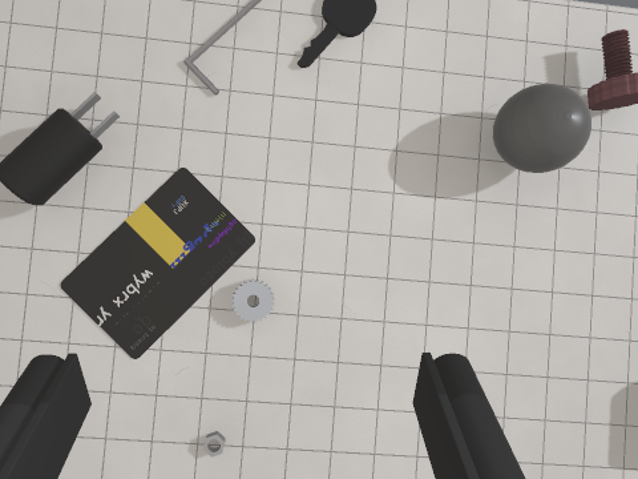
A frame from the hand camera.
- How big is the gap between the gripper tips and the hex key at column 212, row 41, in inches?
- ~7.3 inches
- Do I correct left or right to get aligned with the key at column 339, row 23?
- right
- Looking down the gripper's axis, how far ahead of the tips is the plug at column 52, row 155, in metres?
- ~0.116 metres
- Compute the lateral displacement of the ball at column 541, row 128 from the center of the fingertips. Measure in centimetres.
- 12.5 centimetres to the right
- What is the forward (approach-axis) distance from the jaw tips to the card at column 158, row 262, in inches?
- ~4.5 inches
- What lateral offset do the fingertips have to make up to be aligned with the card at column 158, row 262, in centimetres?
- 5.5 centimetres to the left
